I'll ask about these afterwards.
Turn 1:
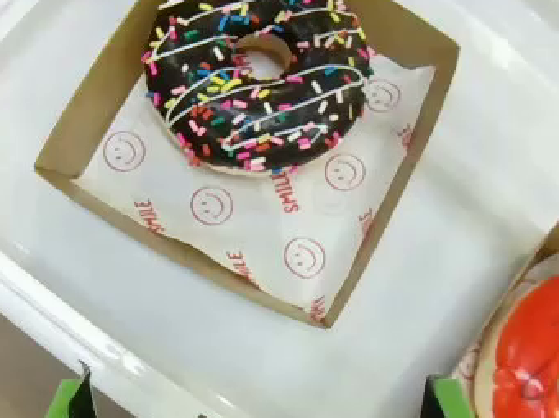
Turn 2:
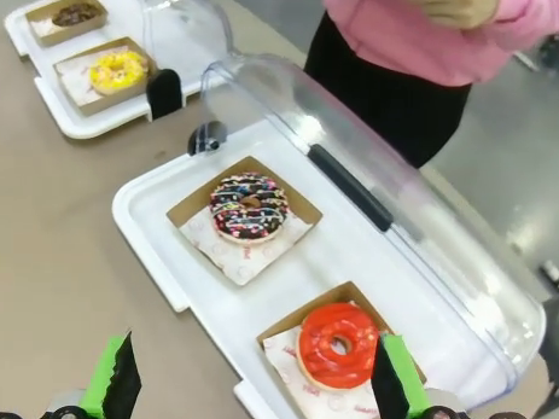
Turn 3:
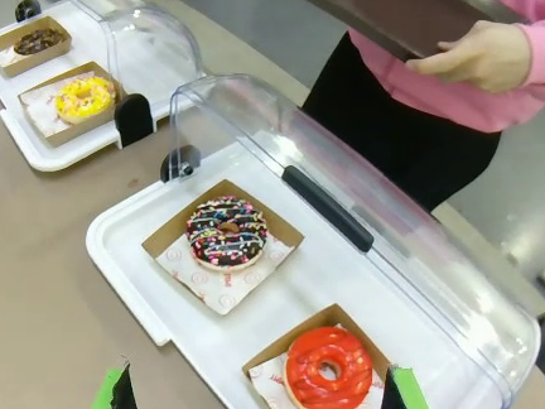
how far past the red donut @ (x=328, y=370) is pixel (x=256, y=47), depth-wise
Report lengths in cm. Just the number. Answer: 189.8
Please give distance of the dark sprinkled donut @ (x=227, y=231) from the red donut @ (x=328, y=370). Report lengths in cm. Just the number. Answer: 19.1
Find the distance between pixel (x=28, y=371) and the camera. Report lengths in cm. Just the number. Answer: 41.8
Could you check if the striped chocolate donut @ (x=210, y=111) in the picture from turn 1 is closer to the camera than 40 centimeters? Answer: Yep
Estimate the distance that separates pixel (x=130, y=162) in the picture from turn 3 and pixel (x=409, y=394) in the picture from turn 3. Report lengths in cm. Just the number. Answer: 56.8
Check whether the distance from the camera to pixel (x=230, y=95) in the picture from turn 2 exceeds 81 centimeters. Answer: Nope
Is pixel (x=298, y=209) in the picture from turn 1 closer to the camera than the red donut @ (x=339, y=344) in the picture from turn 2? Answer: Yep
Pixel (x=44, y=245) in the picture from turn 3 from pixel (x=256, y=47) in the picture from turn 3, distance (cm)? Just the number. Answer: 203.7
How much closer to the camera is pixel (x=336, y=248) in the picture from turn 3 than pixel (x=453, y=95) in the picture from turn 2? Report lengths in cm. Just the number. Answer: 25.3
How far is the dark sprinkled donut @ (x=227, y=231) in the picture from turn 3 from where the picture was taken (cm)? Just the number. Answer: 51.7
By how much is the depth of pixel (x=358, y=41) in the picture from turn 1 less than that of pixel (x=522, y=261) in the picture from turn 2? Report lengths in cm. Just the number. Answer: 148.3
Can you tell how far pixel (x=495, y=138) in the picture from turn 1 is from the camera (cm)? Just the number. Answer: 28.3
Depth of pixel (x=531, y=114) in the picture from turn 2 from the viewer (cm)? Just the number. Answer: 236.2
